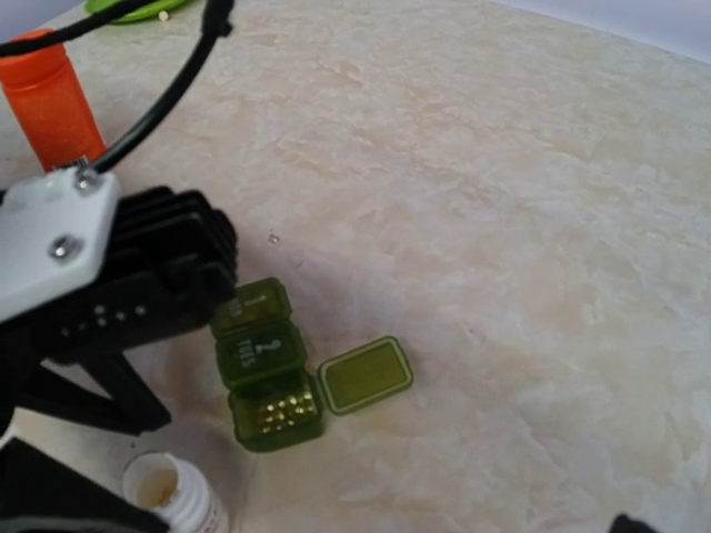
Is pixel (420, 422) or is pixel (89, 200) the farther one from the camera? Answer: Pixel (420, 422)
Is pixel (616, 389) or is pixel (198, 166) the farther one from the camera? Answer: Pixel (198, 166)
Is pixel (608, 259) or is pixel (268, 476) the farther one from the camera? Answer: Pixel (608, 259)
